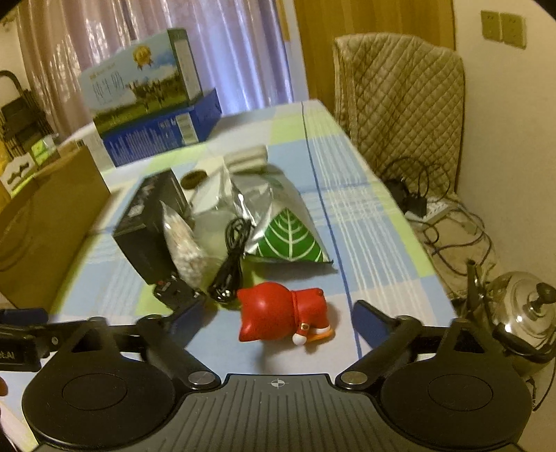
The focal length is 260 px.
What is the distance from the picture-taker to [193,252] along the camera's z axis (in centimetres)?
22.4

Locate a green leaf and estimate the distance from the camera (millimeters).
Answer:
[285, 229], 252 millimeters

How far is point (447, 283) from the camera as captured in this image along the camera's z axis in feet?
1.782

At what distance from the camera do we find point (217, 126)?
0.631 metres

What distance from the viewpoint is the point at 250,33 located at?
109.9cm

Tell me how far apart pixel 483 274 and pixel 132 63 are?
1006 mm

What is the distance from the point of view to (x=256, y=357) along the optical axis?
19.8 centimetres

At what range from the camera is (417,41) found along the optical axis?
490 millimetres

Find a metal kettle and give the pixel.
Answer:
[521,309]

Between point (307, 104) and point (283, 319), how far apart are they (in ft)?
2.072

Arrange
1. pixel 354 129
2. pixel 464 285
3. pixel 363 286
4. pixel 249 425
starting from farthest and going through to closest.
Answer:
1. pixel 354 129
2. pixel 464 285
3. pixel 363 286
4. pixel 249 425

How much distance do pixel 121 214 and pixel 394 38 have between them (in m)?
0.790

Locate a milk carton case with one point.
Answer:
(146, 94)

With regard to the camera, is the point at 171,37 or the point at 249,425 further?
the point at 171,37

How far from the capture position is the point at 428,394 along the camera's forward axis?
45mm

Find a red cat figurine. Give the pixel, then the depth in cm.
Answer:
[278, 315], 18.6 cm

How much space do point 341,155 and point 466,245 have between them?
0.505 m

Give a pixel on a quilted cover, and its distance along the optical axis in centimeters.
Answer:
[400, 101], 60.2 centimeters

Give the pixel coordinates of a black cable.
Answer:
(231,257)

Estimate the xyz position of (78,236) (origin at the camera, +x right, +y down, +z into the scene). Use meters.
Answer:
(-0.356, -0.006, 0.365)

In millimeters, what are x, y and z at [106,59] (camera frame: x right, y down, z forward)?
(-394, -416, 390)

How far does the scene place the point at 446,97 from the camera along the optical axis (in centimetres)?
57.3

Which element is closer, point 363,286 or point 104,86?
point 363,286
